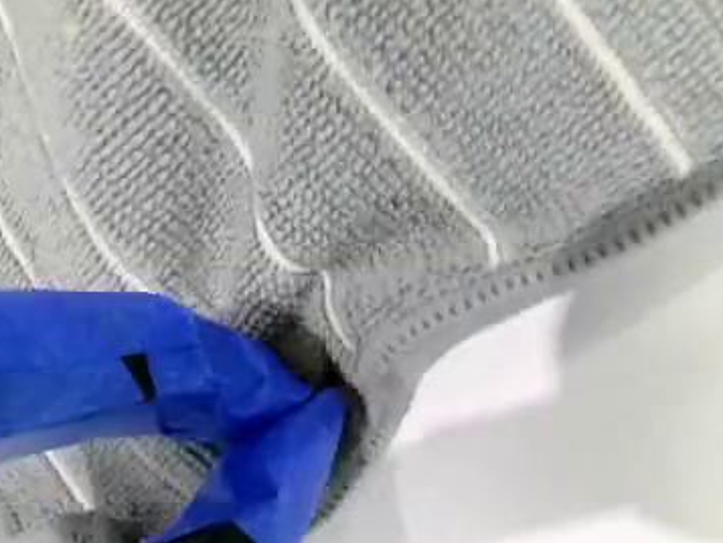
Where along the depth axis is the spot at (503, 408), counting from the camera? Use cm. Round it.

14 centimetres

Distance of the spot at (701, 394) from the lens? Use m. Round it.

0.12 metres

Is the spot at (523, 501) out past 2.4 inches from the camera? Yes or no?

Yes

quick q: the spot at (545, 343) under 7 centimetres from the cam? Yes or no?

No

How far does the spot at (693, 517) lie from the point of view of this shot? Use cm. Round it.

13 centimetres

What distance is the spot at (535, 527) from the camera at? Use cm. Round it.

14 centimetres

